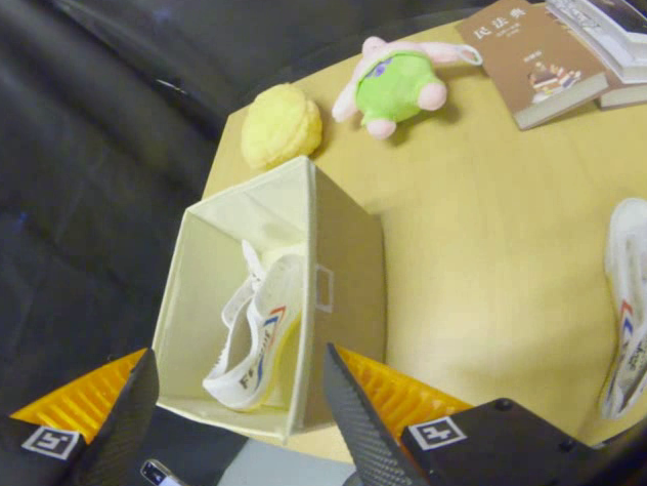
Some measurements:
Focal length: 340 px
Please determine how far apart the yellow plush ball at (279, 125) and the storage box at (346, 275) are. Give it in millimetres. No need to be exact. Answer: 335 millimeters
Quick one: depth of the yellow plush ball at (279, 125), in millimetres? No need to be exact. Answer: 511 millimeters
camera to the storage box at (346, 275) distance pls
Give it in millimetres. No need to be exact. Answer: 307 millimeters
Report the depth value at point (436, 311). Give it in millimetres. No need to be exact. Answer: 355 millimeters
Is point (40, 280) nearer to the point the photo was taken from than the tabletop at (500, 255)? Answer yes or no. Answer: no
